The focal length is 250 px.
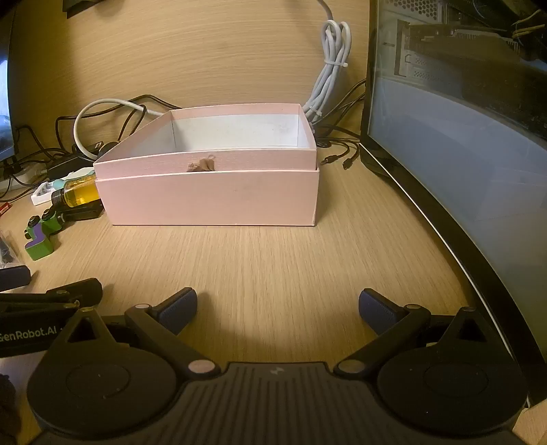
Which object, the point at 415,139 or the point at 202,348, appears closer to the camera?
the point at 202,348

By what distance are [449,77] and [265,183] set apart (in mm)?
178

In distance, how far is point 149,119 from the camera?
14.51 inches

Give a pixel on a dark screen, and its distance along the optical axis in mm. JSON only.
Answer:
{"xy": [462, 113], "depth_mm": 140}

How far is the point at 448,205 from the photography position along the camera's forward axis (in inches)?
6.80

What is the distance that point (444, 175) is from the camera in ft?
0.568

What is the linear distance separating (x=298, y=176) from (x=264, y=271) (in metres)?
0.076

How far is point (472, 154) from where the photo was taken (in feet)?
0.450

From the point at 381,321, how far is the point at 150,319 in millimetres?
100

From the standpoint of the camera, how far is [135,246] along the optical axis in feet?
0.664

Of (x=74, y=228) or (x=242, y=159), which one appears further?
(x=74, y=228)

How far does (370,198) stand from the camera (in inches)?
10.38

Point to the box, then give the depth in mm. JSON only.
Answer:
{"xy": [212, 199], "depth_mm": 206}

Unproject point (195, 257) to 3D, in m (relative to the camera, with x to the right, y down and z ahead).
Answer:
(-0.064, 0.020, 0.194)

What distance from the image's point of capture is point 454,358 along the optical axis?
1.94 inches

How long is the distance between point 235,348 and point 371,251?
130 mm

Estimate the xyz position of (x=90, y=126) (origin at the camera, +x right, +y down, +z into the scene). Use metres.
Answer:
(-0.349, -0.198, 0.357)

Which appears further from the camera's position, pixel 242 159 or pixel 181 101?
pixel 181 101

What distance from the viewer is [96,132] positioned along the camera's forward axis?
0.366m
